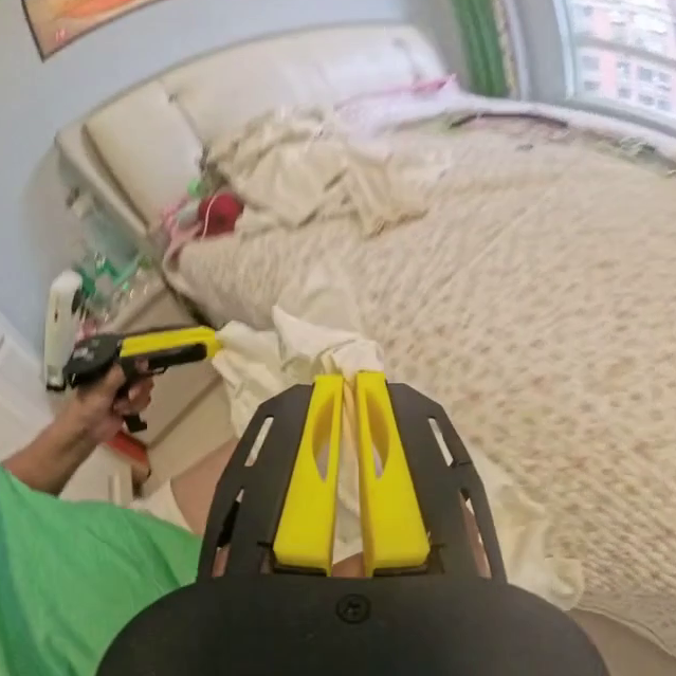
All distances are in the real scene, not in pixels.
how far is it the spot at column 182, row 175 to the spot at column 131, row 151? It comes to 9.9 inches.
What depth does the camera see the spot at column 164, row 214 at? Roughly 39.8 inches.
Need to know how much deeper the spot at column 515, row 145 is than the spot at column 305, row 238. Roughly 7.0 inches.
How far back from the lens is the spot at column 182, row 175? Approximately 40.6 inches.
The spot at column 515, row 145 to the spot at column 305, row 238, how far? About 31.9 inches apart.
